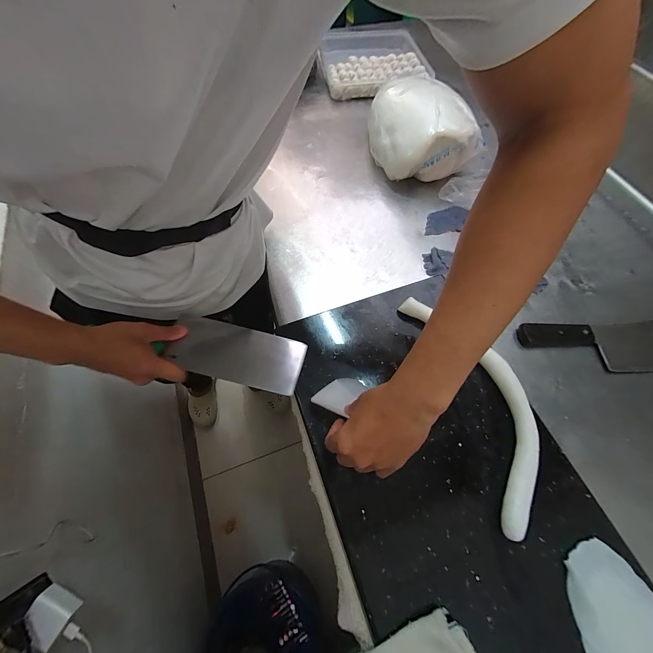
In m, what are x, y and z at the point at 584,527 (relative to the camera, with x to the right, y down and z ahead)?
(0.316, 0.247, 0.345)

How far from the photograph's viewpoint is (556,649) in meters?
0.299

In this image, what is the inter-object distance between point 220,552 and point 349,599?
958 mm

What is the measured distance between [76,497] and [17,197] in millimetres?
546

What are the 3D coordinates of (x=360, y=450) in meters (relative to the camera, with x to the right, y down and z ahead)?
(0.034, 0.124, 0.281)

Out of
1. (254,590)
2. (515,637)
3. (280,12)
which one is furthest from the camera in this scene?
(254,590)

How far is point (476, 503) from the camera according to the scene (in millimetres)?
352

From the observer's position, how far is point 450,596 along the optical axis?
0.316m

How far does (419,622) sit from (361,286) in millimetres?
449

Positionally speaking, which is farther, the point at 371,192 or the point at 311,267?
the point at 371,192

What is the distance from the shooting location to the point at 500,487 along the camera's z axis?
359mm

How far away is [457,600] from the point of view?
0.314 metres

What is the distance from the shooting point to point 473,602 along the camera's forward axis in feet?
1.030

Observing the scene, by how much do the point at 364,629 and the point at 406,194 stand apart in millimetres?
715

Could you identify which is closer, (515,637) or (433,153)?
(515,637)

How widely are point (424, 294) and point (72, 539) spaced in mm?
759

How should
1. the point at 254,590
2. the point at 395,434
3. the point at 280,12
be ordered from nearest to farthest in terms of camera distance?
the point at 280,12, the point at 395,434, the point at 254,590

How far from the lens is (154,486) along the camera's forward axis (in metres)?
0.821

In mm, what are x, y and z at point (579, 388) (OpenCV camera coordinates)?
(390, 96, 434)

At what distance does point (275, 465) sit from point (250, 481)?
0.380 feet

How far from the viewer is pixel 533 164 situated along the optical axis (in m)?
0.193

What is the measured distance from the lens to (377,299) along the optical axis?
479 mm

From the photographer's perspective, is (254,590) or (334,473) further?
(254,590)
